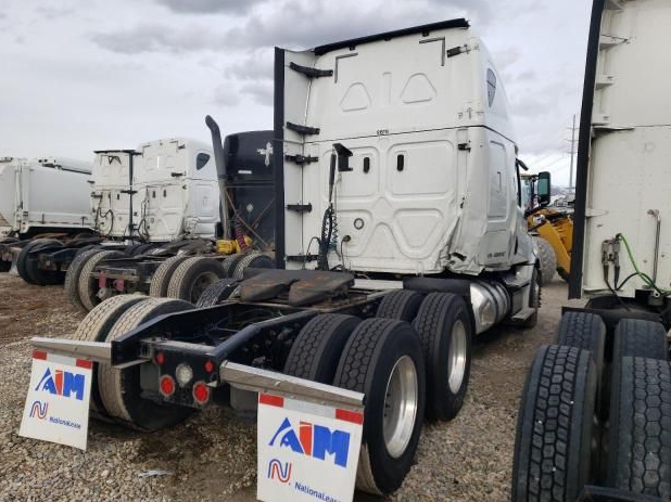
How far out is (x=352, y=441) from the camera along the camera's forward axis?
83.8 inches

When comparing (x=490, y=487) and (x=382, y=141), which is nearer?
(x=490, y=487)

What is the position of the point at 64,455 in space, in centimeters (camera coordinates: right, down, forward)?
(-163, 124, 306)

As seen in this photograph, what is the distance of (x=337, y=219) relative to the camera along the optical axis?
5466 millimetres

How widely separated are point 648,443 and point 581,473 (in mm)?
261

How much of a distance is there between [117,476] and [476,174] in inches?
147

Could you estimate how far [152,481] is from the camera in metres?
2.83

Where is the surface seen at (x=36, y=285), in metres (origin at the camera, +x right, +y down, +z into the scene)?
(-6.66, 0.77, 11.31)

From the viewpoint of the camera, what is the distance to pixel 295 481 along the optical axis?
2214 mm

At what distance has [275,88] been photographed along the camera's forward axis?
5.19 m

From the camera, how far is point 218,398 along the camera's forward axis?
8.38 feet

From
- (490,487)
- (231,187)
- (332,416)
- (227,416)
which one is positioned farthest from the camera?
(231,187)

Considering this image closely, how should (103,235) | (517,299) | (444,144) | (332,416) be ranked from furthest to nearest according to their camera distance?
(103,235), (517,299), (444,144), (332,416)

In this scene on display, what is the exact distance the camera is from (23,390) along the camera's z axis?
4210mm

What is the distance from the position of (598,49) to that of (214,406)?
3.48 metres

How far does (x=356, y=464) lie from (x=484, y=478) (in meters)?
1.25

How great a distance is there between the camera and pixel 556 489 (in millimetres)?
1896

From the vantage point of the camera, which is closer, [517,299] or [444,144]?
[444,144]

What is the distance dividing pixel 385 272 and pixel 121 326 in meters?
2.78

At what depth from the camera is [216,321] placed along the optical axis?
3753 millimetres

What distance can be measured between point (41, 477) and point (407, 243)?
3.56 metres

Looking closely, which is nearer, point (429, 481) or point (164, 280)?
point (429, 481)

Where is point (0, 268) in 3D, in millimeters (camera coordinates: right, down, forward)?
(-9394, 487, 14227)
